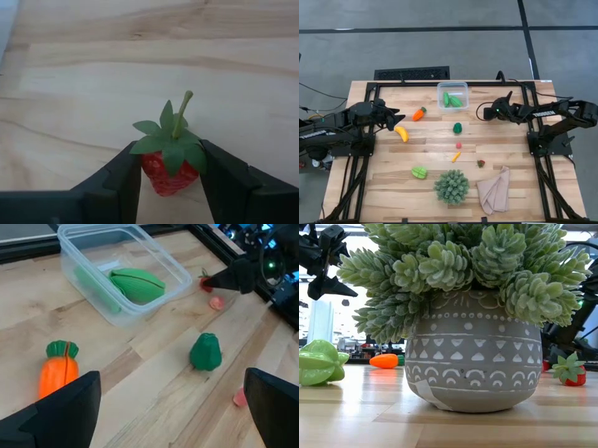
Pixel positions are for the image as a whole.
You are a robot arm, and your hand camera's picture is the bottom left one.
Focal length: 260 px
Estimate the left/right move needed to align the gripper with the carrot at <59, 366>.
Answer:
10.0 centimetres to the left.
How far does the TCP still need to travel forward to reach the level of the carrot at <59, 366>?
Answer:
Still 14.0 centimetres.
